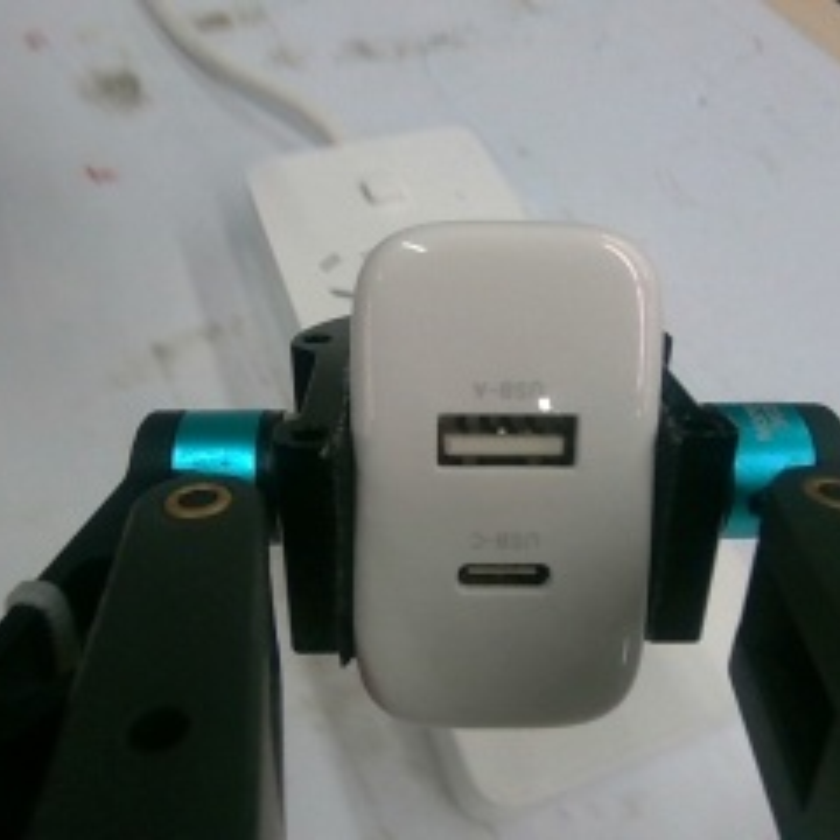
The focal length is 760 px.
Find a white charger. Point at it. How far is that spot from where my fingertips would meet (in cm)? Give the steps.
Where the fingertips would meet: at (471, 477), depth ~ 11.2 cm
White charger: at (509, 337), depth ~ 8.3 cm
Forward = object depth - fingertip depth = 8.3 - 11.2 = -2.9 cm
Right of the fingertips ~ 0.2 cm
Down from the fingertips ~ -1.7 cm
Total distance = sqrt(forward**2 + right**2 + down**2) = sqrt((-2.9)**2 + 0.2**2 + (-1.7)**2) = 3.4 cm
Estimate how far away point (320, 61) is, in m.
0.35
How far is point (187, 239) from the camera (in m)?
0.28
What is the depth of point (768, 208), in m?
0.31
